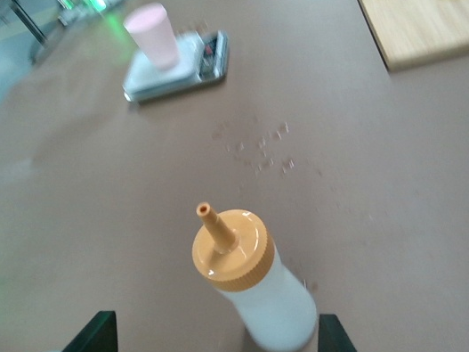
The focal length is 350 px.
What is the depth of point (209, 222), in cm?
20.0
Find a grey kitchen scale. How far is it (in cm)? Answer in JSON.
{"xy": [202, 66], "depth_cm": 63.4}
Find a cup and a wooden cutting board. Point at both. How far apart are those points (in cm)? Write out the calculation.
Cup: at (149, 26), depth ≈ 57.2 cm
Wooden cutting board: at (417, 28), depth ≈ 52.0 cm
Offset in the image plane ≈ 42.4 cm
Depth offset = 57.2 - 52.0 = 5.2 cm
Distance = √(offset in the image plane² + depth offset²) = √(42.4² + 5.2²) = 42.7 cm
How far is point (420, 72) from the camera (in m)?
0.486
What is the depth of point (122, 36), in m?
0.888
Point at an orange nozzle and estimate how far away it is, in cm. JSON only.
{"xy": [226, 240], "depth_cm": 21.4}
